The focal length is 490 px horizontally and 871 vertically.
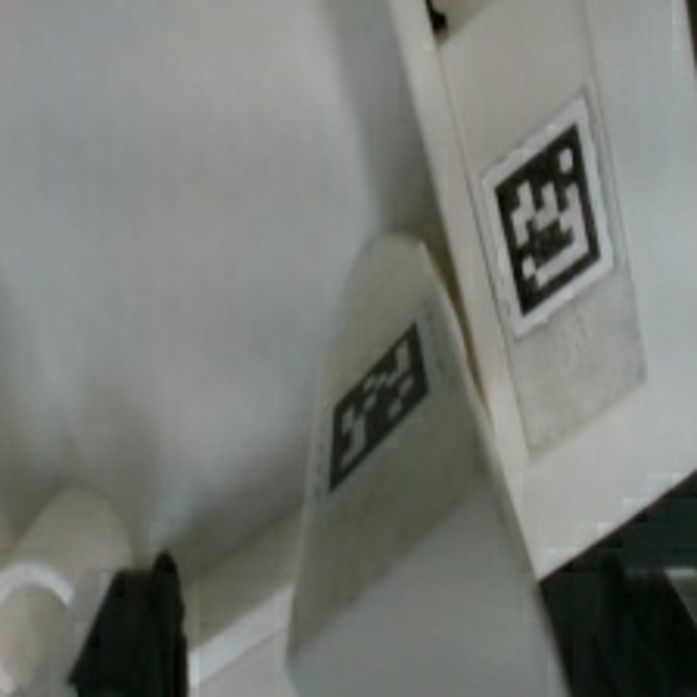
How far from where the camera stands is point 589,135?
0.115 m

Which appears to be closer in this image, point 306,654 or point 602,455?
point 306,654

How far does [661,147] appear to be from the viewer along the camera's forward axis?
0.113m

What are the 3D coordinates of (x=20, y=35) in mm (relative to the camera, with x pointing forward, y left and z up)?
(136, 92, 48)

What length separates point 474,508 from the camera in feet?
0.200

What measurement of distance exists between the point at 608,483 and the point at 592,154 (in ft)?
0.164

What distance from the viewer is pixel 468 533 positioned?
0.061 m

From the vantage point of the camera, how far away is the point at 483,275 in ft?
0.399

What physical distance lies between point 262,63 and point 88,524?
102 millimetres

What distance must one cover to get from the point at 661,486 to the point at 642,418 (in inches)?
0.52

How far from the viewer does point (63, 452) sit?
0.159m

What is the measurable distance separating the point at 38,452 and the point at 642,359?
179mm

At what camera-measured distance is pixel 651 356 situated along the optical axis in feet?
0.409

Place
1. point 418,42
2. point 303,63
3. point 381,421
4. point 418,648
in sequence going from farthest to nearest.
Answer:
1. point 303,63
2. point 418,42
3. point 381,421
4. point 418,648

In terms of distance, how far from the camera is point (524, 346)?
125 mm

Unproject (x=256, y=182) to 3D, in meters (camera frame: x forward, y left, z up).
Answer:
(0.143, 0.028, 0.026)

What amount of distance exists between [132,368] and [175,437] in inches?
0.70

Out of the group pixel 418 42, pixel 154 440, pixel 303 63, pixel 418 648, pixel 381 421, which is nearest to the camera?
pixel 418 648

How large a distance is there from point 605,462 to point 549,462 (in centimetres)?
1.5

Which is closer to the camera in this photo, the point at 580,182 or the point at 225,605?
the point at 580,182

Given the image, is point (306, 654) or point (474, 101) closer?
point (306, 654)

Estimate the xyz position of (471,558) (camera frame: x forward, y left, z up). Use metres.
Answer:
(0.062, -0.015, -0.015)

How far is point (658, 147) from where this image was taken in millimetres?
113
